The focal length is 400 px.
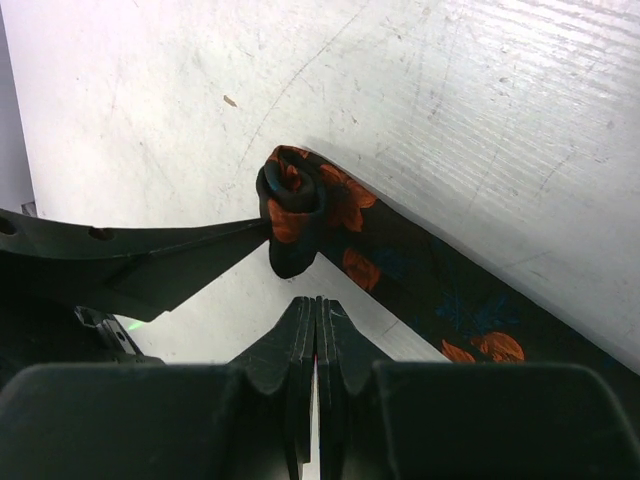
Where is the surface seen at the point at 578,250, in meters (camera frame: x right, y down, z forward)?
(0.092, 0.004, 0.137)

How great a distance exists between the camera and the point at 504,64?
0.443 ft

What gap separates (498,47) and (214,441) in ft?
0.495

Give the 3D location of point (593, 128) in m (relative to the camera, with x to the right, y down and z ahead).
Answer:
(0.088, -0.035, 0.124)

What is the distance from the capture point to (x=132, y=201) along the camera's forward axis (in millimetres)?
360

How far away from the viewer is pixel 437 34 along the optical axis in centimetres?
14.7

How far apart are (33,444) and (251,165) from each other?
21.9cm

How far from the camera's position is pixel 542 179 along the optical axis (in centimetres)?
13.8

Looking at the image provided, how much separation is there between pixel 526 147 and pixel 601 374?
3.35 inches

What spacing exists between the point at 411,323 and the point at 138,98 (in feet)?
0.855

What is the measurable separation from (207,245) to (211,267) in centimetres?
1.8

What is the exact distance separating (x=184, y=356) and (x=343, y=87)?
1.028 feet

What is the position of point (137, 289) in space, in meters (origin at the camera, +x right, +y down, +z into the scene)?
(-0.073, 0.021, 0.158)

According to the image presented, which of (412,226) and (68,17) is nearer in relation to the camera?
(412,226)

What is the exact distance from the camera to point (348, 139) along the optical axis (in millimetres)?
187

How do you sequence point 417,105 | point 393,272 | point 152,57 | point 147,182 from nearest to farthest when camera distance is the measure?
point 417,105, point 393,272, point 152,57, point 147,182

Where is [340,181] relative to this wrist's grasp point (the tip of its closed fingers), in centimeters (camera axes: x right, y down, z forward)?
(1.4, -4.6, 3.8)

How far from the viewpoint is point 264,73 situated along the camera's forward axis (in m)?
0.209

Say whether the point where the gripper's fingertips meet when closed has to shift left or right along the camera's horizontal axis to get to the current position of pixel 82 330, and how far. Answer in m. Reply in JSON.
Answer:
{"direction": "left", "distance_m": 0.081}

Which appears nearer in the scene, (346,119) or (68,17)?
(346,119)

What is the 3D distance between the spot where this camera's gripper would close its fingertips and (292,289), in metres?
0.099

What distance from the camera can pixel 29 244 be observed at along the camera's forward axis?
116 mm

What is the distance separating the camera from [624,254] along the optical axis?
12.9 cm

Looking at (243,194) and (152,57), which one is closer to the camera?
(243,194)

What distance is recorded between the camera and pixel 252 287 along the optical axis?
275 millimetres

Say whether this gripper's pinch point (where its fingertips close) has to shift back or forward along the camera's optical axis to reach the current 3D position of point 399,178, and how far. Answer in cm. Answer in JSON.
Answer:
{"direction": "forward", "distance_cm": 2.6}

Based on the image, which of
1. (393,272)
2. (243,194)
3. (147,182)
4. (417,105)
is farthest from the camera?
(147,182)
